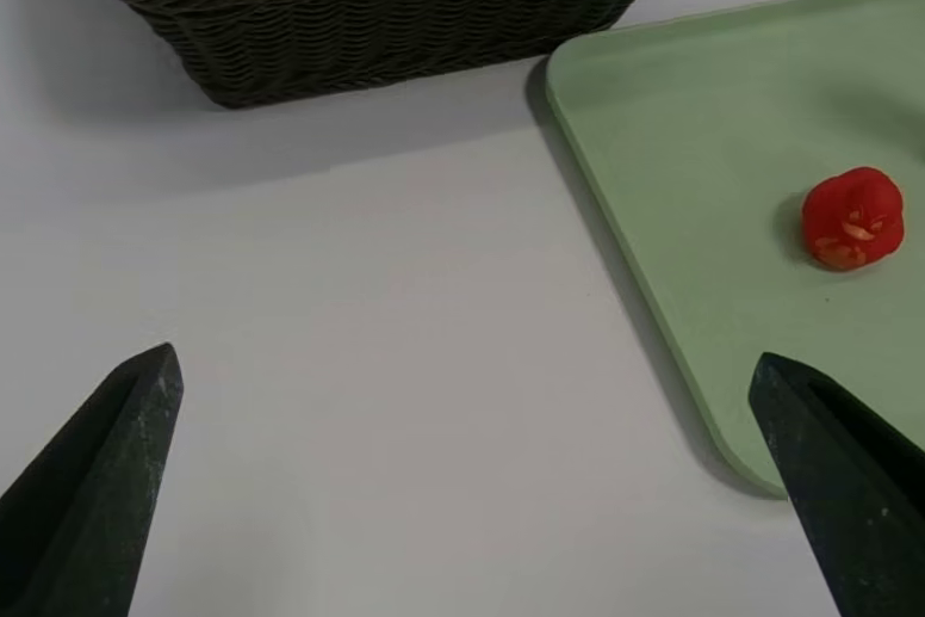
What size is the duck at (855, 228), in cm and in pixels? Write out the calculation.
Actual size ~ 4.5 cm
Edges: (835, 175), (869, 265)
Size in pixels = sqrt((869 - 835)**2 + (265 - 175)**2) = 96 px
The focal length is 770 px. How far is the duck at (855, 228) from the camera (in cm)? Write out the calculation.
Depth = focal length * actual size / size in pixels = 770 * 4.5 / 96 = 36.1 cm
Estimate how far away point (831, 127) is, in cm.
40.8
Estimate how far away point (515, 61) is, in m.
0.426
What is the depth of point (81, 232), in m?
0.368
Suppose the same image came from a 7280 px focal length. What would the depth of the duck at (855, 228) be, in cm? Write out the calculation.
Depth = focal length * actual size / size in pixels = 7280 * 4.5 / 96 = 341.2 cm
